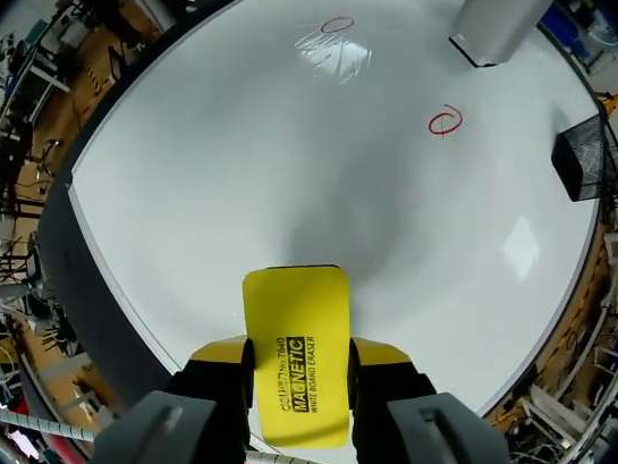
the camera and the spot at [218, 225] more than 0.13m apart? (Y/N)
Y
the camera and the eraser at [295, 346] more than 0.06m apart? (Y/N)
Y
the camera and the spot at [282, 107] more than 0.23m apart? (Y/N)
N
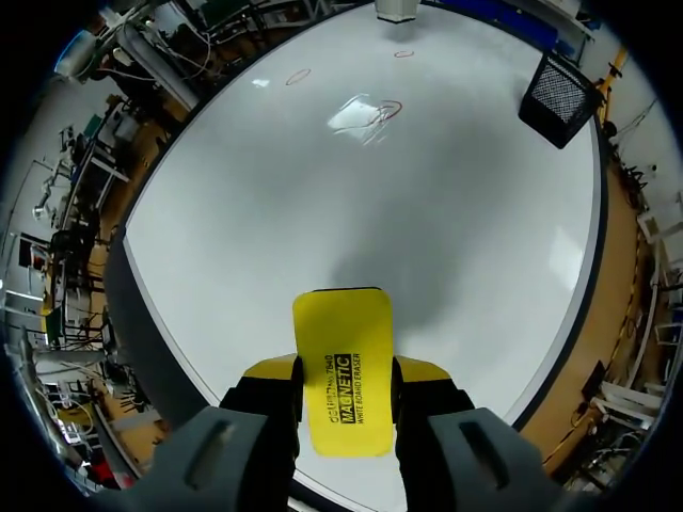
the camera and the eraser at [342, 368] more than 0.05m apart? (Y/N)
Y
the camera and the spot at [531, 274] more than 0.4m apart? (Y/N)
N
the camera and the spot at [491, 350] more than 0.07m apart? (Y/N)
Y
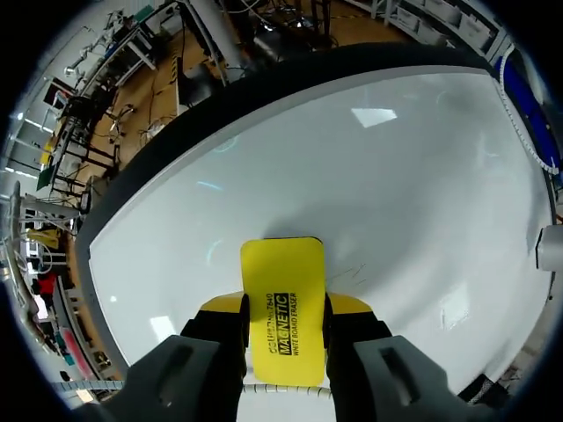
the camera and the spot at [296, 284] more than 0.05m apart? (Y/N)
Y
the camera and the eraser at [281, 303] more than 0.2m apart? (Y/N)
N
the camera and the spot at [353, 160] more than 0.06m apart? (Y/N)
Y
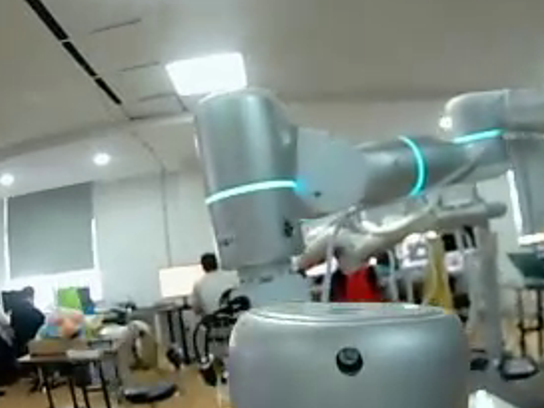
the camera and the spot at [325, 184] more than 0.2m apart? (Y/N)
Y
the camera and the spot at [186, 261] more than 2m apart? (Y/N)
Y
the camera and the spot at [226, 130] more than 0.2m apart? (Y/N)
Y
